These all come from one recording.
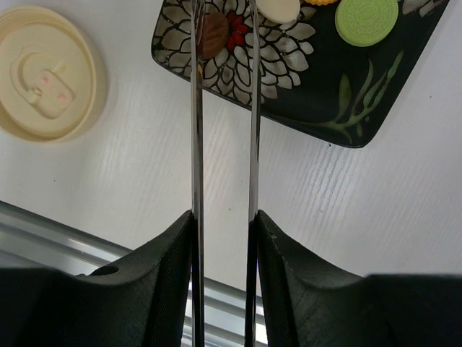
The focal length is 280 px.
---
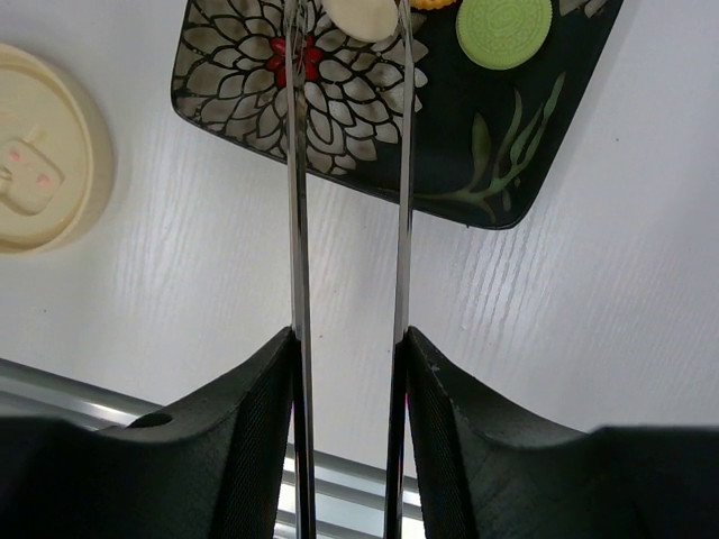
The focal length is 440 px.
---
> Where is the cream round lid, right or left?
left
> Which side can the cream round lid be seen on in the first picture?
left
